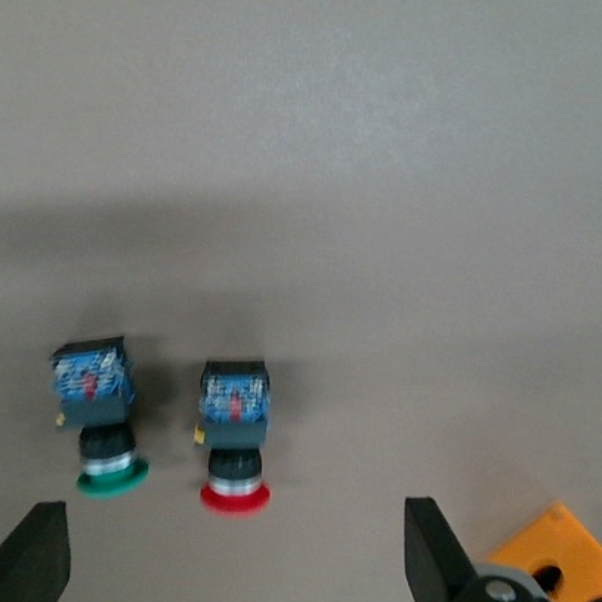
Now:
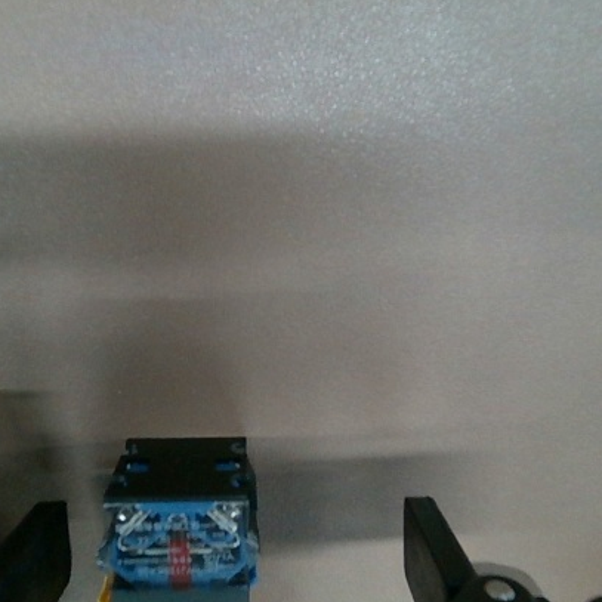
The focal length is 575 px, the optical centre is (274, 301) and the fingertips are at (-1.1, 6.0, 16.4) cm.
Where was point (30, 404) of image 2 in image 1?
[160, 342]
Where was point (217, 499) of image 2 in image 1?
[253, 377]
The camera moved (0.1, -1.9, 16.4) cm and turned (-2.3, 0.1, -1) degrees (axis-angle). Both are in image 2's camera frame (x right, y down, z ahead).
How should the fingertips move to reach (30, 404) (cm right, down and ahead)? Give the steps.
In image 1: (160, 342)
Lens distortion: small
Without the rotation = (160, 342) rotated by (2.3, -0.1, 1) degrees = (159, 317)
Parallax in x = 159 − 30 = 129 px
Pixels from centre = 159 − 274 = -115 px
Depth = (focal length × move right − pixels from centre × move ahead) / parallax = (575 × 0.1 − (-115) × 16.4) / 129 = (57.5 − (-1886)) / 129 = 1943.5 / 129 = 15.1 cm
Right of the camera = (x − centre x) × depth / focal length = (30 − 274) × 15.1 / 575 = -6.4 cm
Down from the camera = (y − centre y) × depth / focal length = (404 − 301) × 15.1 / 575 = 2.7 cm
From the fingertips = (right, down, depth) − fingertips = (-6.4, 2.7, 15.1) − (-1.1, 6.0, 16.4) = (-5.3, -3.3, -1.3) cm
Between the fingers? no
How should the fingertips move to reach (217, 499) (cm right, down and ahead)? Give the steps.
In image 1: (253, 377)
Lens distortion: small
Without the rotation = (253, 377) rotated by (2.3, -0.1, 1) degrees = (251, 353)
Parallax in y = 353 − 499 = -146 px
Pixels from centre = 353 − 301 = 52 px
Depth = (focal length × move down − pixels from centre × move ahead) / parallax = (575 × (-1.9) − 52 × 16.4) / (-146) = (-1092.5 − 852.8) / (-146) = -1945.3 / (-146) = 13.3 cm
Right of the camera = (x − centre x) × depth / focal length = (217 − 274) × 13.3 / 575 = -1.3 cm
Down from the camera = (y − centre y) × depth / focal length = (499 − 301) × 13.3 / 575 = 4.6 cm
From the fingertips = (right, down, depth) − fingertips = (-1.3, 4.6, 13.3) − (-1.1, 6.0, 16.4) = (-0.2, -1.4, -3.1) cm
Between the fingers? maybe
